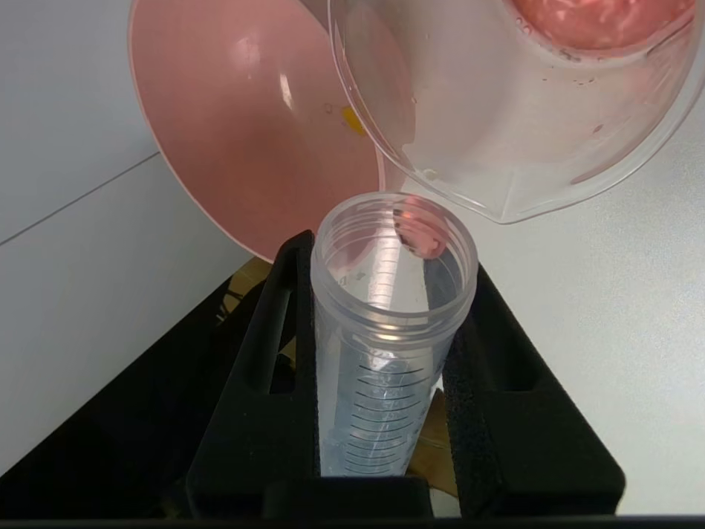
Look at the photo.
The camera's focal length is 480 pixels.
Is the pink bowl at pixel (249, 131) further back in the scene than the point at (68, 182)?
No.
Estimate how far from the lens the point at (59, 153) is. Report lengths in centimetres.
32.5 centimetres.
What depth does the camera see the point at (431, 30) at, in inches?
8.8 inches.
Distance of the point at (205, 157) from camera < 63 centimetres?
Yes.
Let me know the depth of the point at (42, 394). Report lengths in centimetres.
54.4 centimetres.
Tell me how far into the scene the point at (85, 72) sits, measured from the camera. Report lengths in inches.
11.7 inches.
